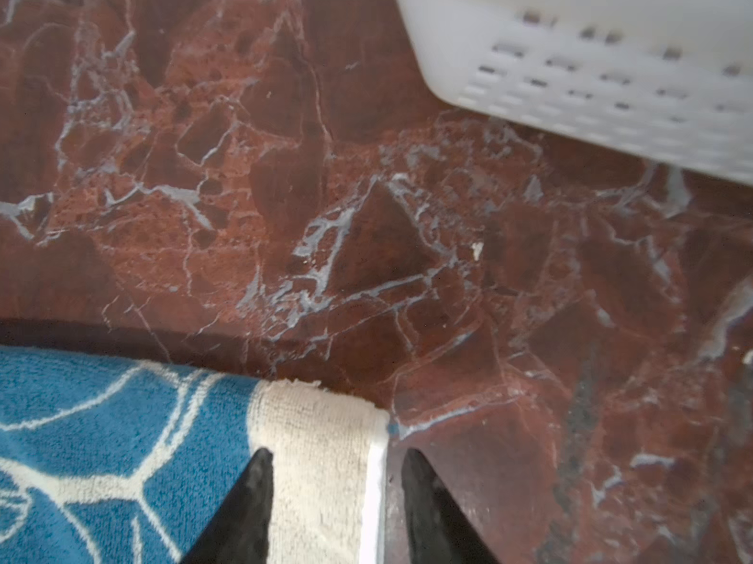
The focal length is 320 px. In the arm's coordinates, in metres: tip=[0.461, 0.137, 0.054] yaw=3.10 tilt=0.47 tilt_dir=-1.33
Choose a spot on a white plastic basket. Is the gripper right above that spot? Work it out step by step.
White plastic basket: at (632, 75)
Where the gripper would land: (338, 432)
Offset right in the picture ≈ 0.065 m
Offset up in the picture ≈ 0.090 m
Picture right, in the arm's axes = (cos(yaw), sin(yaw)) = (cos(3.10), sin(3.10)) = (-0.999, 0.042)
Picture up, in the arm's axes = (-sin(yaw), cos(yaw)) = (-0.042, -0.999)
Move = offset right × picture right + offset up × picture up = 0.065 × (-0.999, 0.042) + 0.090 × (-0.042, -0.999) = (-0.069, -0.087) m
Target = tip + move = (0.461, 0.137) + (-0.069, -0.087) = (0.392, 0.050) m
Distance to move = √((-0.069)² + (-0.087)²) = 0.111 m
Lined up (within 0.02 m)? 0.111 ≥ 0.02, so no
